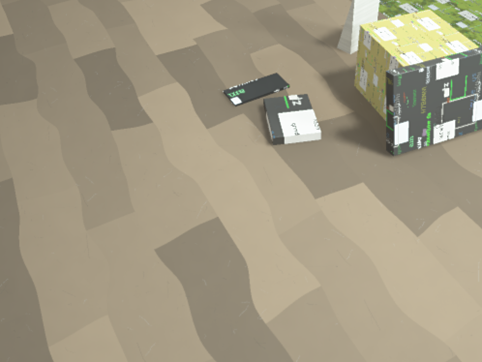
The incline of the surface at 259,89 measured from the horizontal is 1°.
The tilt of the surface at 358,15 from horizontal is 90°.
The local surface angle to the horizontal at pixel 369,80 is 90°.
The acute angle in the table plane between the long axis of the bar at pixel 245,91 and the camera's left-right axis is 27°.
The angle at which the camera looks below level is 45°.
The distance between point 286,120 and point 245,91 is 3 inches.
